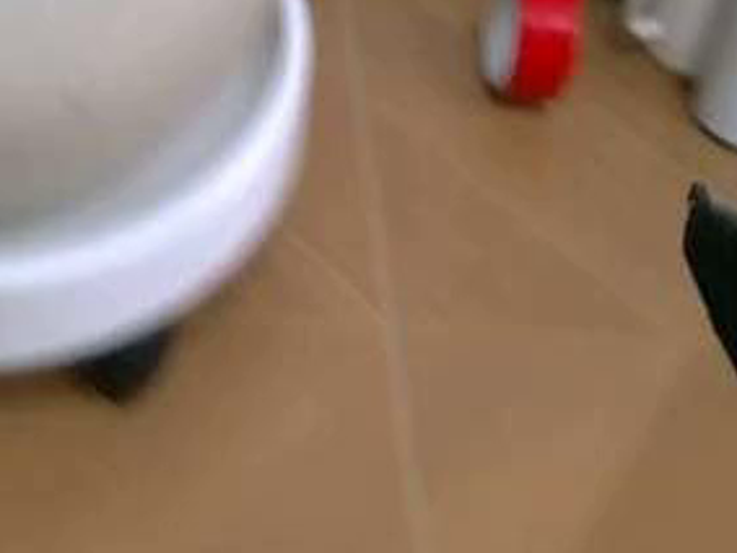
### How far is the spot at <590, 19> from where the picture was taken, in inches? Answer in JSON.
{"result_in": 32.4}

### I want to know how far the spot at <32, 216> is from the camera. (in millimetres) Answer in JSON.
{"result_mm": 391}

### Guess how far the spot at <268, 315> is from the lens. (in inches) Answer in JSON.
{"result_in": 21.4}

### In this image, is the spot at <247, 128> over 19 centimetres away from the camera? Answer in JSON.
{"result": true}

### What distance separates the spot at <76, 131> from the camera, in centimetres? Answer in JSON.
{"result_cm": 35.8}

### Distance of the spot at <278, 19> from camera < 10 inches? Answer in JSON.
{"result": false}

